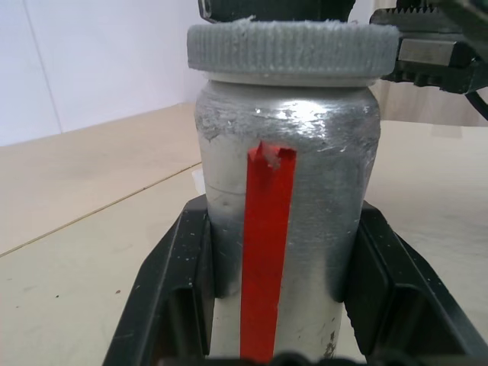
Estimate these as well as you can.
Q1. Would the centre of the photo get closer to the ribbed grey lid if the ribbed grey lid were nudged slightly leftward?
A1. Yes.

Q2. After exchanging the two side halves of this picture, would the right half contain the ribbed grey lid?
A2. No.

